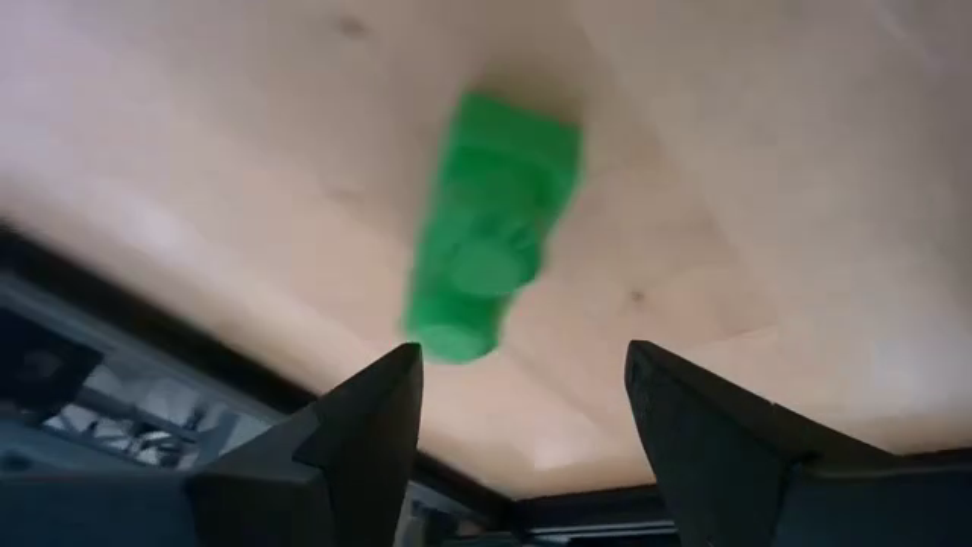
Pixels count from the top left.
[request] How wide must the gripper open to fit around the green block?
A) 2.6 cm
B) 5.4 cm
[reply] A) 2.6 cm
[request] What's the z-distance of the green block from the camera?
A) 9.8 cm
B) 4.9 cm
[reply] A) 9.8 cm
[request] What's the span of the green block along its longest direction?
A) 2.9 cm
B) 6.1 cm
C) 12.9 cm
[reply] B) 6.1 cm
